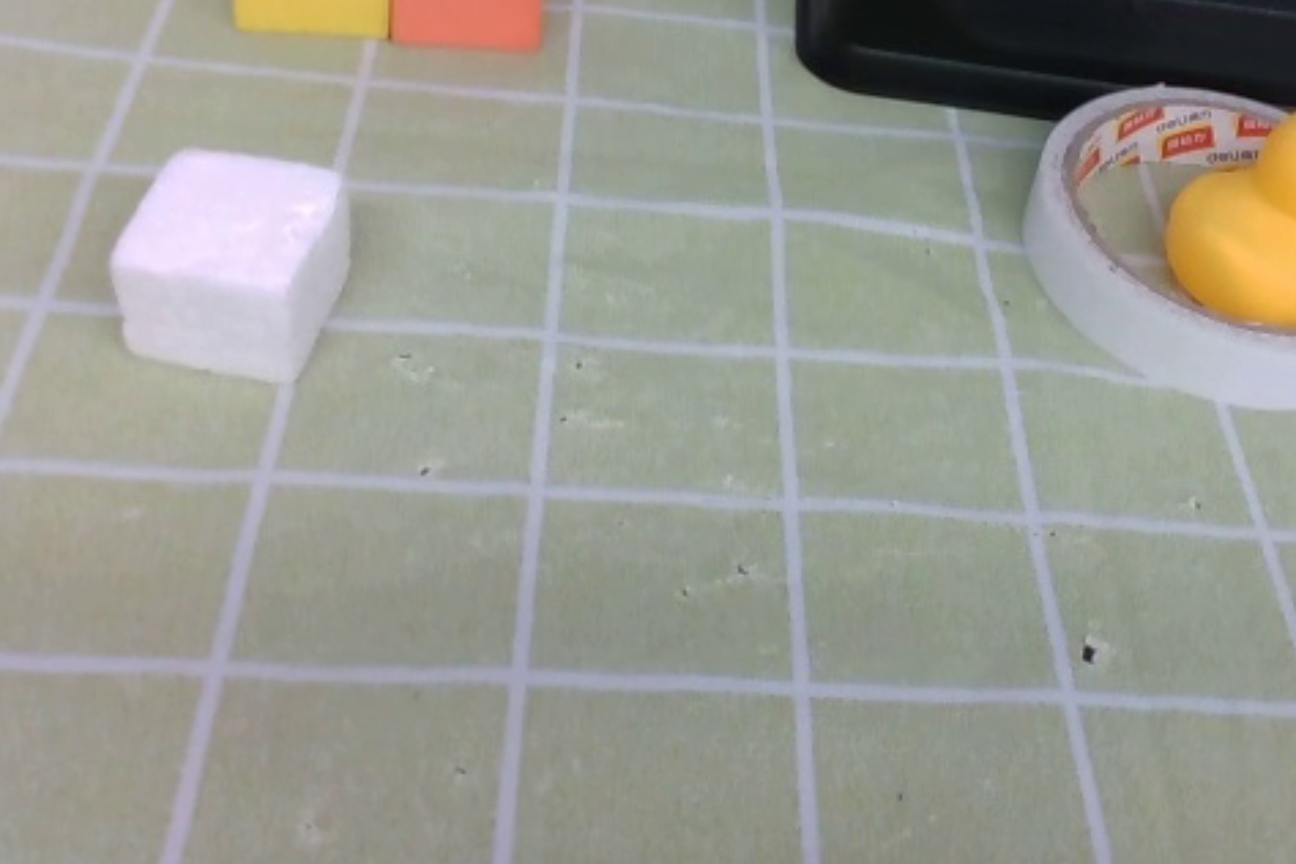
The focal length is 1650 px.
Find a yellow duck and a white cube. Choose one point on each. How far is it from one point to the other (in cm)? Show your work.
Yellow duck: pixel (1264, 241), depth ~ 39.0 cm
White cube: pixel (231, 255), depth ~ 32.2 cm
Gap across the image ~ 21.8 cm
Depth gap = 39.0 - 32.2 = 6.8 cm
Total distance = sqrt(gap across the image**2 + depth gap**2) = sqrt(21.8**2 + 6.8**2) = 22.8 cm
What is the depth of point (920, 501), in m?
0.343
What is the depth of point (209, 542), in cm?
30.5
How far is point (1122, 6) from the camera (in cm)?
44.8
